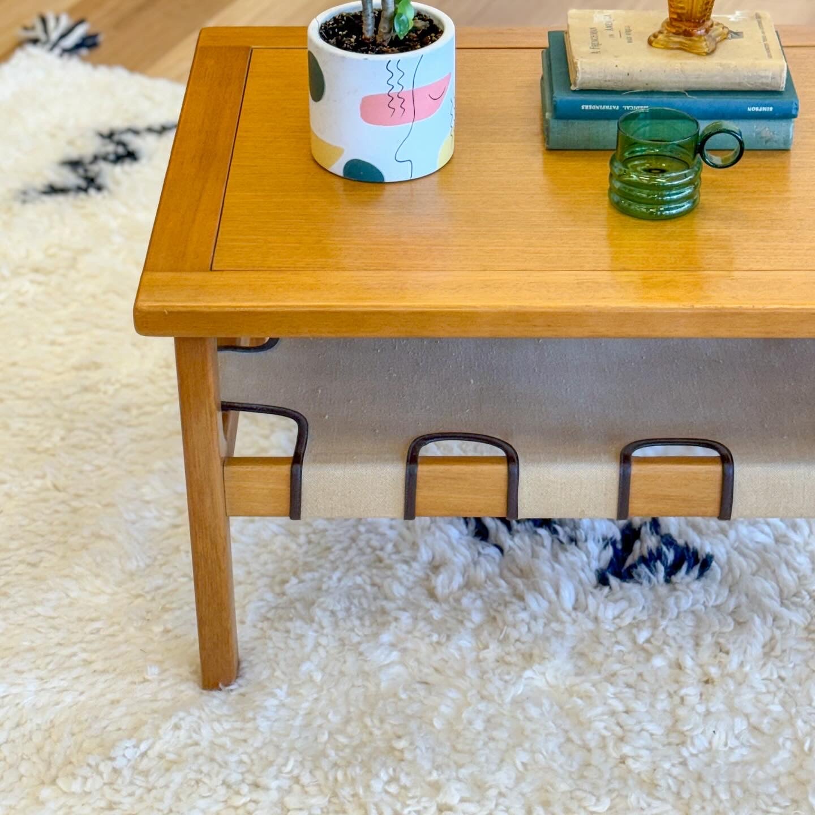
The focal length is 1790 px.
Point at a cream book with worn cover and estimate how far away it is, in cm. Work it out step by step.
Location: (670, 69)
Edge pixels: (568, 50), (785, 59)
Span in the image = √((785 - 568)² + (59 - 50)²) = 217 px
True span ≈ 18.5 cm
Distance = focal length · true span / span in the image = 1790 · 18.5 / 217 = 152.6 cm
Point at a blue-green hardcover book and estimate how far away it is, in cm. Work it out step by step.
Location: (609, 127)
Edge pixels: (545, 120), (792, 137)
Span in the image = √((792 - 545)² + (137 - 120)²) = 248 px
True span ≈ 21.1 cm
Distance = focal length · true span / span in the image = 1790 · 21.1 / 248 = 152.3 cm
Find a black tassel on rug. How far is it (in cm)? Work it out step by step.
Location: (60, 35)
Edge pixels: (21, 29), (98, 41)
Span in the image = √((98 - 21)² + (41 - 29)²) = 78 px
True span ≈ 11.5 cm
Distance = focal length · true span / span in the image = 1790 · 11.5 / 78 = 263.9 cm
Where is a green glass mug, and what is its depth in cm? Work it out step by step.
Location: (664, 161)
Edge pixels: (609, 197), (726, 122)
Span in the image = √((726 - 609)² + (197 - 122)²) = 139 px
True span ≈ 11.2 cm
Distance = focal length · true span / span in the image = 1790 · 11.2 / 139 = 144.2 cm
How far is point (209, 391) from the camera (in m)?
1.420
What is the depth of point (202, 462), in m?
1.454
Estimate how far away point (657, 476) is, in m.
1.469
